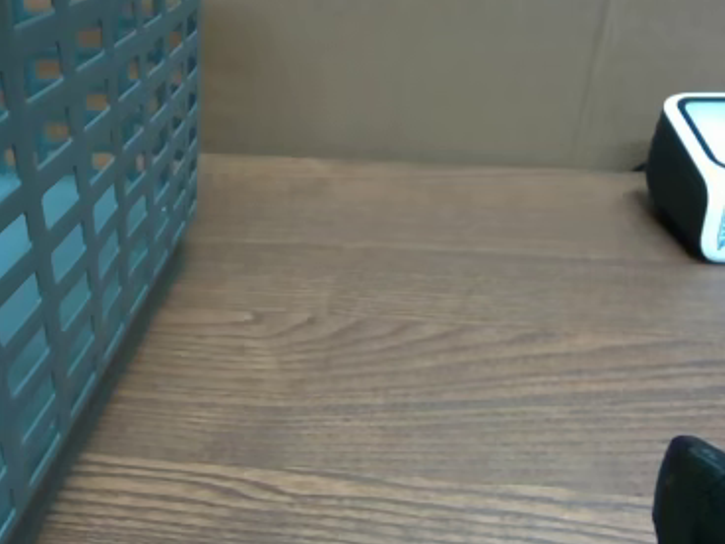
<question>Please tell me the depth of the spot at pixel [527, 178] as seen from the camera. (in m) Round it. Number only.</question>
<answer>0.60</answer>
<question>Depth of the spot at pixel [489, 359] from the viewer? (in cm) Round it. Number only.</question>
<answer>38</answer>
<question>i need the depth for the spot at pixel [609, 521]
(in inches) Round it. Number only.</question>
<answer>12</answer>
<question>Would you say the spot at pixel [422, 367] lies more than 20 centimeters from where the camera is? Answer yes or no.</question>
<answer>yes</answer>
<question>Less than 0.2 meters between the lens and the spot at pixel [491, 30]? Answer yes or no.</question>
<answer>no</answer>
